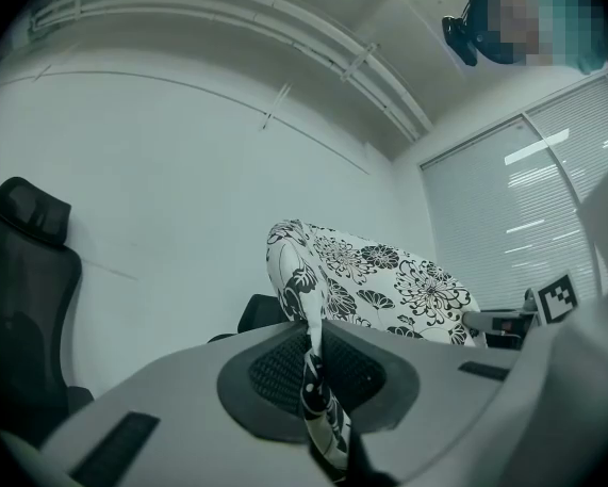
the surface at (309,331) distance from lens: 4 in
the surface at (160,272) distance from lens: 17 in
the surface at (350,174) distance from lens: 40 in
